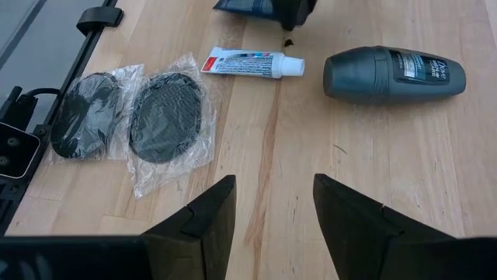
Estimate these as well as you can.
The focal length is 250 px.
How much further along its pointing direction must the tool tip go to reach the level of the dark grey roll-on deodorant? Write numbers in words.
Ten centimetres
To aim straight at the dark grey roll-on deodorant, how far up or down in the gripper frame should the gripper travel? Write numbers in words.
Up four centimetres
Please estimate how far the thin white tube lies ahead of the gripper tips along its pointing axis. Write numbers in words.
Fifteen centimetres
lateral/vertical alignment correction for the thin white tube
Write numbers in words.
Left one centimetre, up four centimetres
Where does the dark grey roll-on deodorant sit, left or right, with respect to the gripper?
Right
